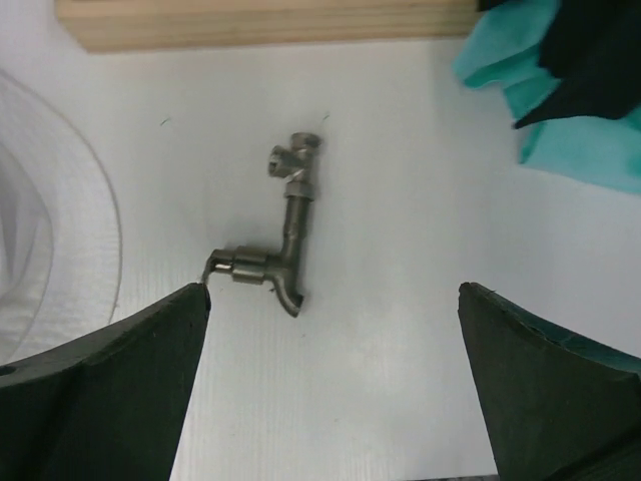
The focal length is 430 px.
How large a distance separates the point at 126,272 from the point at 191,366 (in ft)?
0.847

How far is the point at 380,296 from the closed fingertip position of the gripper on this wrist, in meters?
0.223

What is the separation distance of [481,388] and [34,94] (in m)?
0.415

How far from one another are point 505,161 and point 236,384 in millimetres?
301

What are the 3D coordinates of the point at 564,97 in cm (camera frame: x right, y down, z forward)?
(13.5, -7.9, 23.3)

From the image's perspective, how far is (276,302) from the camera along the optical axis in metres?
0.362

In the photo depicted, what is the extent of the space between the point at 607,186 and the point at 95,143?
0.446 m

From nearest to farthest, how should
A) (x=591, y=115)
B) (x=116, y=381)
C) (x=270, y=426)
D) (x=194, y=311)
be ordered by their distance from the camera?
1. (x=116, y=381)
2. (x=194, y=311)
3. (x=591, y=115)
4. (x=270, y=426)

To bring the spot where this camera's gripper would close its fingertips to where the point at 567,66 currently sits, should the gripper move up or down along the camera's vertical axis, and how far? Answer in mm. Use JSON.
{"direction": "up", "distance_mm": 135}

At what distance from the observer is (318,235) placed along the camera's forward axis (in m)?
0.369

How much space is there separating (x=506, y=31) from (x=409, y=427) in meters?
0.328

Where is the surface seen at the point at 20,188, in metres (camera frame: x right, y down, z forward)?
(-0.232, -0.040, 0.341)

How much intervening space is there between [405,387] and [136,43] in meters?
0.365

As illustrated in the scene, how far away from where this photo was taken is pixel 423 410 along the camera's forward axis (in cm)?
35.7

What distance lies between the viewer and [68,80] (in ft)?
1.232

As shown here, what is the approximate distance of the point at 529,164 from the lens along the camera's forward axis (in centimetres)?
37.4

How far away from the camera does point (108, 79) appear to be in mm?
377

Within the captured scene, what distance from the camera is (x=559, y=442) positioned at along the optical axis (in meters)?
0.081

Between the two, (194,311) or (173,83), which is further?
(173,83)

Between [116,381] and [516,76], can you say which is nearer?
[116,381]

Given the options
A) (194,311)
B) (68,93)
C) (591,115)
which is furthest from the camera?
(68,93)

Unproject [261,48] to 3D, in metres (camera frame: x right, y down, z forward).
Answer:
(-0.051, -0.170, 0.385)

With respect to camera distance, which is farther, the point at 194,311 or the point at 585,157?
the point at 585,157

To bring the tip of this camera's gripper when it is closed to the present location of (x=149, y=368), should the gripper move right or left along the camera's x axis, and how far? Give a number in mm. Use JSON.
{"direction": "left", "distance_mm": 45}

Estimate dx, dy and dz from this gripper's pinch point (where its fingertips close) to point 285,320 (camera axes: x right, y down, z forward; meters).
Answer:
(-0.032, 0.049, 0.211)

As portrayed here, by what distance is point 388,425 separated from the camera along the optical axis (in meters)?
0.354

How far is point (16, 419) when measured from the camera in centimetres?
6.2
